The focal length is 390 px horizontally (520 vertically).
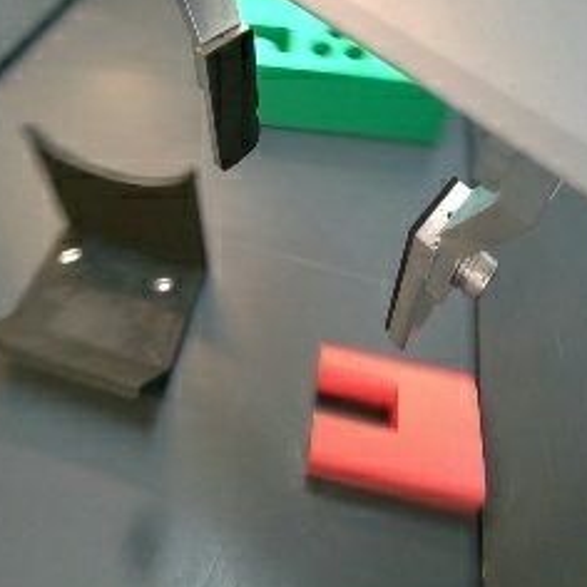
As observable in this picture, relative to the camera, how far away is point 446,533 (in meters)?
0.224

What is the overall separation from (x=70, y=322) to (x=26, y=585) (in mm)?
121

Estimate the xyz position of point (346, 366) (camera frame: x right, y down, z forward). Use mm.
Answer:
(34, 35, 246)

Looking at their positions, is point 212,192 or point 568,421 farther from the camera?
point 212,192

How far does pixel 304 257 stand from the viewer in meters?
0.316

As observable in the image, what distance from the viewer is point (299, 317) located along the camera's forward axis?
0.289 meters

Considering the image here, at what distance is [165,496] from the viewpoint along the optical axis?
0.226 metres

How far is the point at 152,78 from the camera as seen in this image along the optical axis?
42.1cm

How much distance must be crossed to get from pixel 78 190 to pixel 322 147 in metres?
0.215

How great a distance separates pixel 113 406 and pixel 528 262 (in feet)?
0.971

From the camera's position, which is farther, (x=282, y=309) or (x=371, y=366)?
(x=282, y=309)

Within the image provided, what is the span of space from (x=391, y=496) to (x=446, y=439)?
4.2 cm

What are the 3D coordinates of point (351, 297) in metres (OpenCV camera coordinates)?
(0.045, 0.002, 0.299)

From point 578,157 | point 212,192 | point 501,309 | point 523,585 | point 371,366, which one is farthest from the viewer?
point 212,192

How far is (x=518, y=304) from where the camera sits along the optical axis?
0.878 ft

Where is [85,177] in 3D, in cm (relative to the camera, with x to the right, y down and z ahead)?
(-14.4, -6.0, 26.9)

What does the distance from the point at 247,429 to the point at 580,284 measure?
221 mm

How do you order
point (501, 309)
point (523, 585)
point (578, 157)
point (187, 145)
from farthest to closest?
point (187, 145)
point (501, 309)
point (523, 585)
point (578, 157)

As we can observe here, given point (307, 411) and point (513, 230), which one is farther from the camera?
point (307, 411)

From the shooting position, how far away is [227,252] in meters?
0.314

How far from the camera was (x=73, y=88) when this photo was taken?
0.405 meters

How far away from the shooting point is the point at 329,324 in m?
0.287

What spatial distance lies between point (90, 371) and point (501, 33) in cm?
22.7
